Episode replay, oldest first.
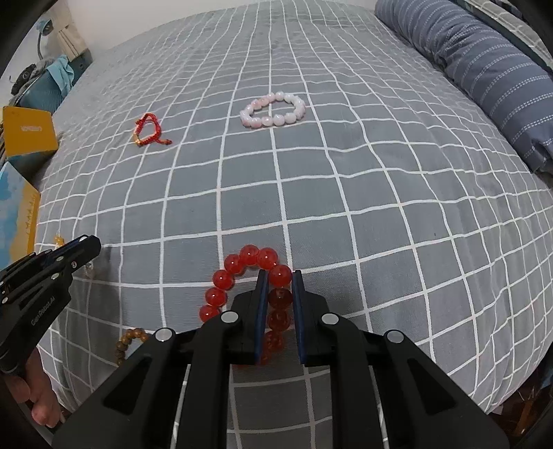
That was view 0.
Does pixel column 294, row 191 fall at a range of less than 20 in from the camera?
yep
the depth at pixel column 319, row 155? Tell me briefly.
7.2 in, roughly.
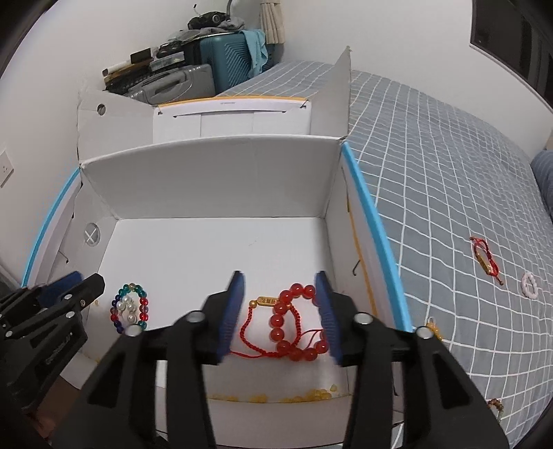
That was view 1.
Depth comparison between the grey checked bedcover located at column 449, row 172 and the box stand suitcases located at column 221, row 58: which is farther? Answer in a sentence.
It would be the box stand suitcases.
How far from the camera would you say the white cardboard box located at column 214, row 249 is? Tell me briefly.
Around 9.8 in.
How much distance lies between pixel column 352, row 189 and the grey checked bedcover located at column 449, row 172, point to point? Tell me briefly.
Close to 17.1 in.
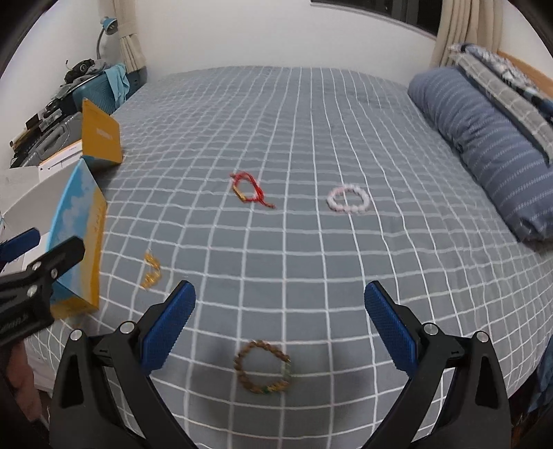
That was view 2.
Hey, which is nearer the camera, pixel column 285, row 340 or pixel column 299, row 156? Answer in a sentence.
Pixel column 285, row 340 is in front.
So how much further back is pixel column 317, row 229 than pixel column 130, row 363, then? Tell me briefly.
Close to 9.9 in.
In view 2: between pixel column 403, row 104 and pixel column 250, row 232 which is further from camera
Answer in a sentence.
The farther one is pixel column 403, row 104.
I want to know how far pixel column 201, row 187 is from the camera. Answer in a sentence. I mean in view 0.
It's roughly 6.7 in from the lens.
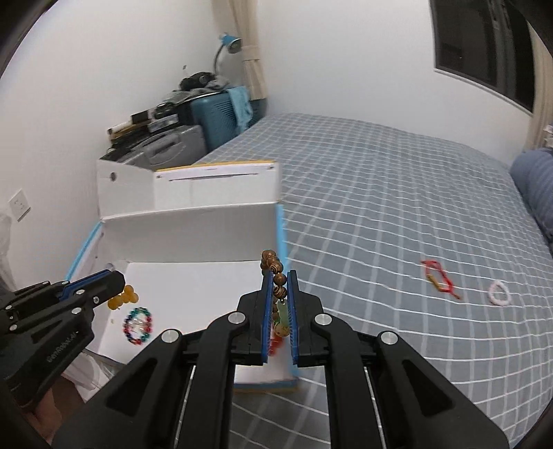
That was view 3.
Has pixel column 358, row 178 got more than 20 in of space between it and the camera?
yep
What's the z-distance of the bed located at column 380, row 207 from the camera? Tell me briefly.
Around 19.5 in.
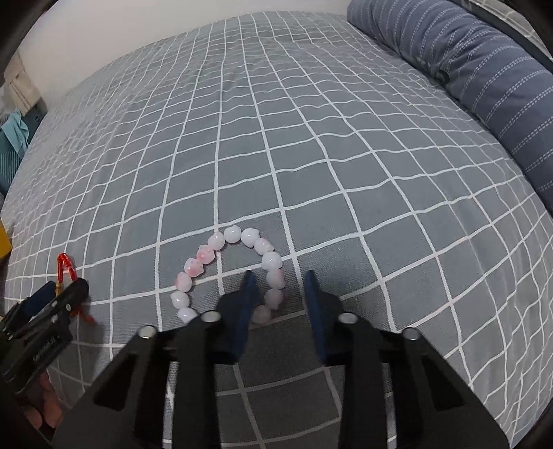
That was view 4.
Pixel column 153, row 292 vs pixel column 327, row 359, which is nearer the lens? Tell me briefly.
Should be pixel column 327, row 359.
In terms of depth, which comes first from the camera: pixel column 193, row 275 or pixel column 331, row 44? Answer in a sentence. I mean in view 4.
Pixel column 193, row 275 is nearer the lens.
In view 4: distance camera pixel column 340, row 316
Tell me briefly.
Close to 2.9 in.
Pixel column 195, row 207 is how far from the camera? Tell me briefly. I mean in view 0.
About 6.3 in.
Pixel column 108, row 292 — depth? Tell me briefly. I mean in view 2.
Somewhere near 8.3 in.
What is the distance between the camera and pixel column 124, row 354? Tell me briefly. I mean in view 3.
Roughly 8.5 in from the viewpoint.
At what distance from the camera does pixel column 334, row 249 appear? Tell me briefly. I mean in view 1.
Roughly 9.0 in from the viewpoint.
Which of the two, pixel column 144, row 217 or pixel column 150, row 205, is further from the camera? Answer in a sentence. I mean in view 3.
The farther one is pixel column 150, row 205.
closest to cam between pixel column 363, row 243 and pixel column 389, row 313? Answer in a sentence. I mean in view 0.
Pixel column 389, row 313 is in front.
